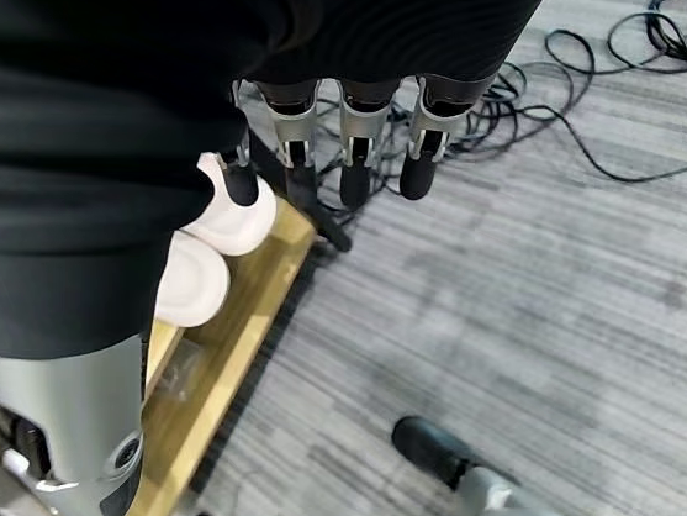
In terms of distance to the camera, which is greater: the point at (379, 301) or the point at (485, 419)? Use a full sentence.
Depth comparison of the point at (379, 301) and the point at (485, 419): the farther is the point at (379, 301).

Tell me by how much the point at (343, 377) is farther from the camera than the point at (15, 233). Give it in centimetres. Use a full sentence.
With the point at (15, 233) set to zero depth, the point at (343, 377) sits at 62.6 cm.

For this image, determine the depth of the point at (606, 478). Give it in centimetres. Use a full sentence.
As far as I can tell, the point at (606, 478) is 54.3 cm from the camera.

